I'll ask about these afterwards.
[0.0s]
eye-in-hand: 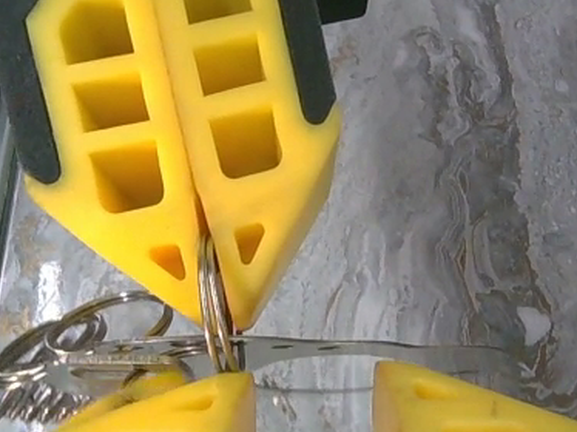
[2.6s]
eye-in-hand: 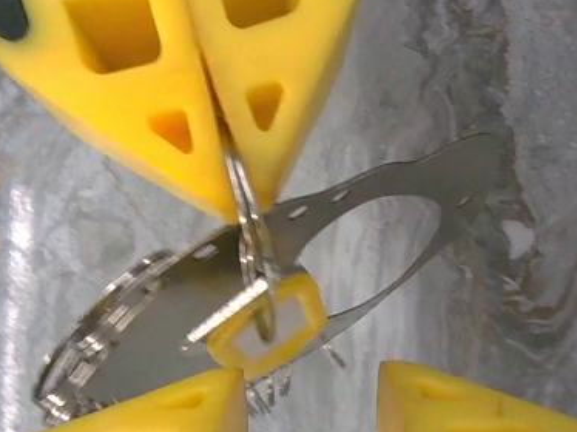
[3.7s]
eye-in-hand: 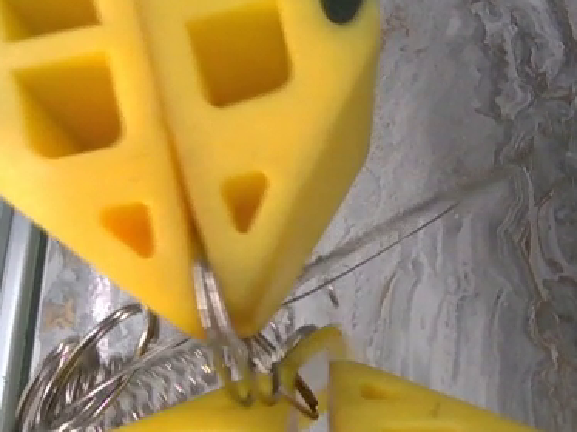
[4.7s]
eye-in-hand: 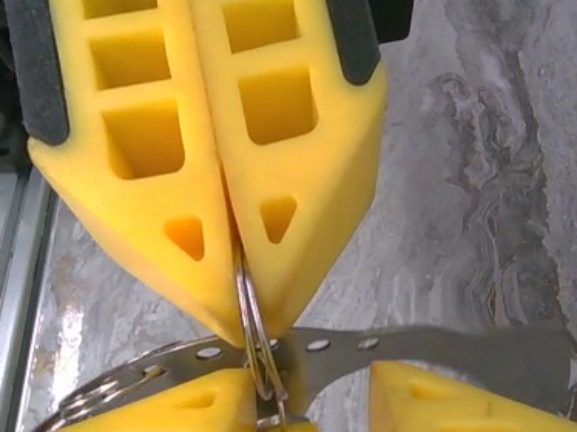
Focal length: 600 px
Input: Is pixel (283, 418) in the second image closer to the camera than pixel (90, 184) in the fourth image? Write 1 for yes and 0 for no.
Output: 0
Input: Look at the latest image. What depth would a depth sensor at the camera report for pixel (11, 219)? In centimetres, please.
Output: 38.0
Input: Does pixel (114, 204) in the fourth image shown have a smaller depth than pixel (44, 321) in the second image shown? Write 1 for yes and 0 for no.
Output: 1
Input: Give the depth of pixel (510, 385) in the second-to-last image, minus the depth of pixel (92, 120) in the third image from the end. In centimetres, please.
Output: 21.5
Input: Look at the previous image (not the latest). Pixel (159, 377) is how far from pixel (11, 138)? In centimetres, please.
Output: 24.9
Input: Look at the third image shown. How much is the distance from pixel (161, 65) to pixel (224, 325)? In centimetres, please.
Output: 2.9
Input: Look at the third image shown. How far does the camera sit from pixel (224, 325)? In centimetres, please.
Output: 6.6
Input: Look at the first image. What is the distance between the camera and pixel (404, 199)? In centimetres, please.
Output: 36.8
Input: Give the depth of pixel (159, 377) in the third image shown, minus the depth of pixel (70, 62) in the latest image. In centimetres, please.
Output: 21.2
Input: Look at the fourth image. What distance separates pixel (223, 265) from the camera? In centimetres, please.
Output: 8.1
